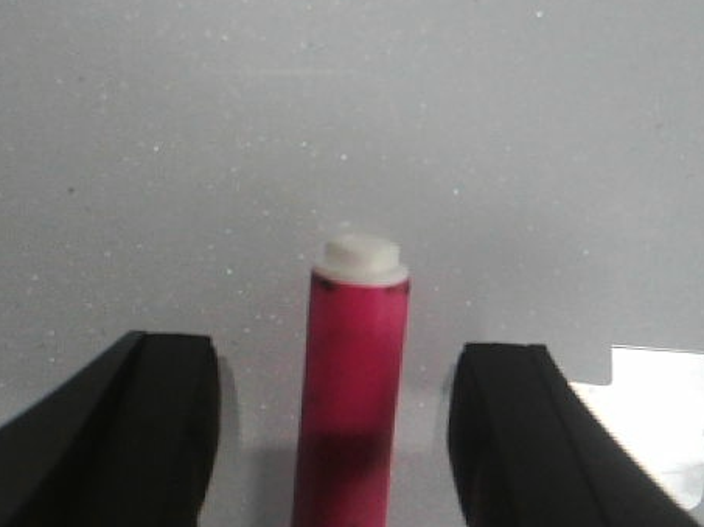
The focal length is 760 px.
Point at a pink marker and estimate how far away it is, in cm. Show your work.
Location: (359, 291)
Edge pixels: (302, 424), (392, 433)
Apparent span = √((392 − 302)² + (433 − 424)²) = 90 px
Physical span ≈ 1.5 cm
Distance = focal length × physical span / apparent span = 760 × 1.5 / 90 = 12.7 cm
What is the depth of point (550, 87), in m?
0.129
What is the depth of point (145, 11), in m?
0.126
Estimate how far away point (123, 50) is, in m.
0.127
